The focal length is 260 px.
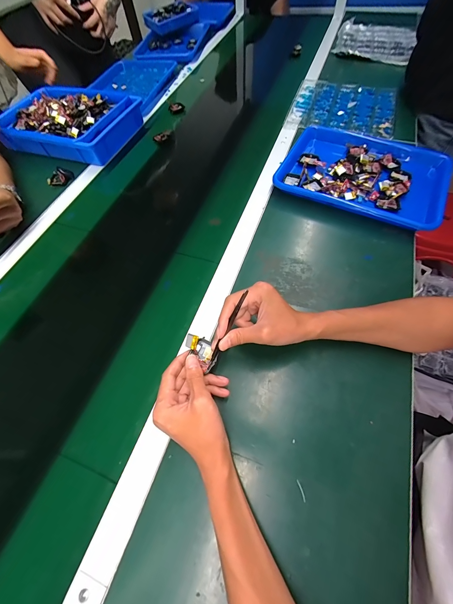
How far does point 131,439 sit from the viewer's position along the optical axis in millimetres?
363

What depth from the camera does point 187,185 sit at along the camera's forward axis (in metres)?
1.831

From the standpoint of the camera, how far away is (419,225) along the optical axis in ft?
1.556

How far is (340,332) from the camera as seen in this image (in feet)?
1.164

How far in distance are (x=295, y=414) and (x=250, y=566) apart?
6.48 inches

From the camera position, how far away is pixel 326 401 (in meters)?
0.362

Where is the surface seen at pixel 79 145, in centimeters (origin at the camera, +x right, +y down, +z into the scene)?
(-35.2, -37.5, 61.5)

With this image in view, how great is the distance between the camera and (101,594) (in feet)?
0.910

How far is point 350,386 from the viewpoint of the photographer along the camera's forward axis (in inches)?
14.63

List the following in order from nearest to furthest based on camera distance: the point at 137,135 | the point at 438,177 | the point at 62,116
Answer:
the point at 438,177
the point at 62,116
the point at 137,135

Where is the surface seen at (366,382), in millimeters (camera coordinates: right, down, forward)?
(202, 116, 372)

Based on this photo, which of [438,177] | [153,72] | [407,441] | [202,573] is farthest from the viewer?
[153,72]

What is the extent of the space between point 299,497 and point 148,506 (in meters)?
0.184

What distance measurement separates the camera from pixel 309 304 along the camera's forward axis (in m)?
0.437

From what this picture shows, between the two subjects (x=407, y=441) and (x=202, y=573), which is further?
(x=407, y=441)

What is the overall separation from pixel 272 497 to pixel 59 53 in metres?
1.474

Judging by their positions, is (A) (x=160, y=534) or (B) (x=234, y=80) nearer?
(A) (x=160, y=534)

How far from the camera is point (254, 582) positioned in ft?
0.780

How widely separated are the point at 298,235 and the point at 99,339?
72.6 centimetres

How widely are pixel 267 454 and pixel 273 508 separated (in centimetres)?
5.5

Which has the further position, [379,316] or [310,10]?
[310,10]

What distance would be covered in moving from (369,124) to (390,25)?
66.3cm

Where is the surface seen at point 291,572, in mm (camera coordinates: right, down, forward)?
(69, 288, 274)
